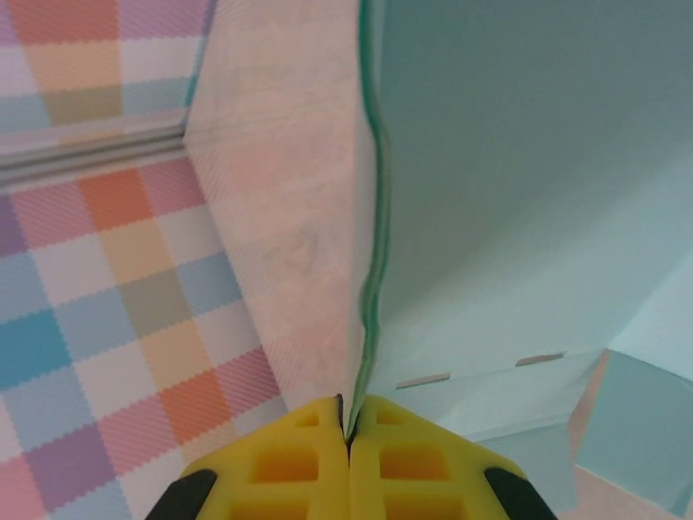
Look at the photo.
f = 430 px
Point (146, 206) has a depth from the camera of 0.683m.
Of point (205, 232) and point (50, 397), the shallower in depth is point (50, 397).
Point (592, 501) has a depth from the camera of 0.212m.
The estimated depth of point (330, 454) from the camera is 0.066m.
In this image, the depth of point (39, 251) is roughly 0.607m.
As the crow flies, point (81, 105) to point (146, 206) is 0.185m.
